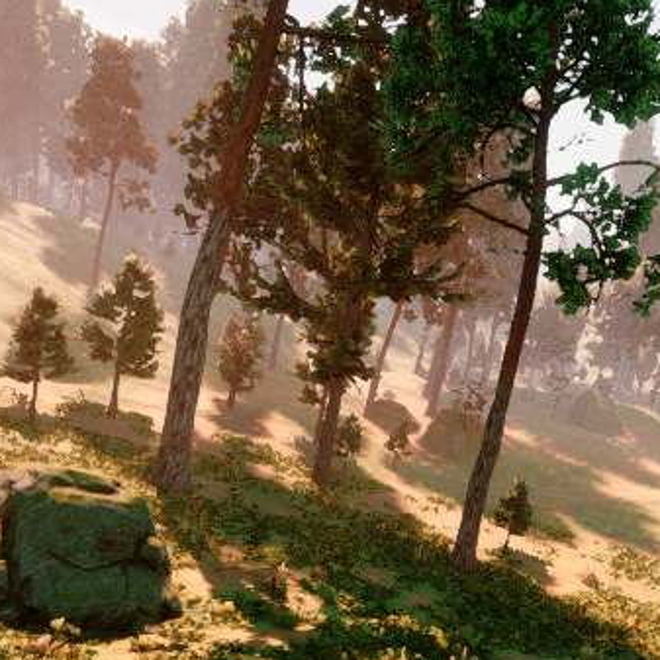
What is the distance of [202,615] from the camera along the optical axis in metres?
12.8

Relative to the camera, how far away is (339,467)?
39.3m

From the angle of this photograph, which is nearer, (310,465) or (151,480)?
(151,480)

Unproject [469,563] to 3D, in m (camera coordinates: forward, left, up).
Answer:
(22.56, -5.33, -8.95)

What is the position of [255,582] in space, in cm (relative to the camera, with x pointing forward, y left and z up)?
(1565, 186, -652)

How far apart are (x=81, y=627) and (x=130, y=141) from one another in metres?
62.2

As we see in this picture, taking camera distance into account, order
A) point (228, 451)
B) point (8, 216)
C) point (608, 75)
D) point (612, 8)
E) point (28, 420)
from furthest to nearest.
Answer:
point (8, 216) → point (228, 451) → point (28, 420) → point (608, 75) → point (612, 8)

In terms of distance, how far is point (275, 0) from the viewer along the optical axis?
25115 millimetres

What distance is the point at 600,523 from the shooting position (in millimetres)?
38171

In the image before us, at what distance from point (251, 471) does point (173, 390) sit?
988cm

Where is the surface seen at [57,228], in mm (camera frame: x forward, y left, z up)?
(83670, 32914, 11754)

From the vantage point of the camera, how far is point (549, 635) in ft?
54.9

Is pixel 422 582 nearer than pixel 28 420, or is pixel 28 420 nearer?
pixel 422 582

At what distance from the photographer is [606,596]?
921 inches

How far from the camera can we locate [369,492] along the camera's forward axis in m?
35.3

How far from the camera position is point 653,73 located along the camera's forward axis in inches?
692

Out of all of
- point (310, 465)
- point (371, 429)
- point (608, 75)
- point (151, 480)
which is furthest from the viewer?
point (371, 429)

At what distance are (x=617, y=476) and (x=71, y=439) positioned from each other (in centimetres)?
4733

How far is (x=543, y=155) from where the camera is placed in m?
21.7

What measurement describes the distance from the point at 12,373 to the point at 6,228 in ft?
162

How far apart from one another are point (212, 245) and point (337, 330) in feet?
41.1

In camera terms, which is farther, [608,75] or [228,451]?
[228,451]

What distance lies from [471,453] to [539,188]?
34.3 m
